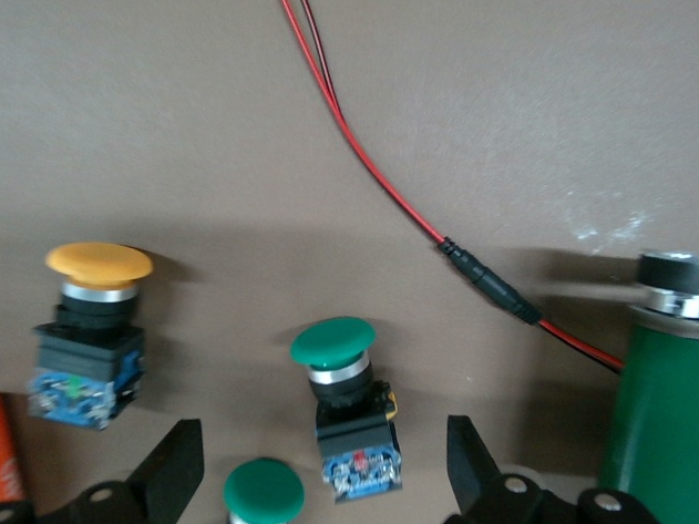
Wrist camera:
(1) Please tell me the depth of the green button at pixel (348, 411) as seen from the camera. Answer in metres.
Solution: ~0.189 m
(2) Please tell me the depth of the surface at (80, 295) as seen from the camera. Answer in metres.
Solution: ~0.180 m
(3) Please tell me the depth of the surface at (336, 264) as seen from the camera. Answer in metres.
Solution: ~0.205 m
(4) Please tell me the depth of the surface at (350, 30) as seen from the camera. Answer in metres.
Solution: ~0.188 m
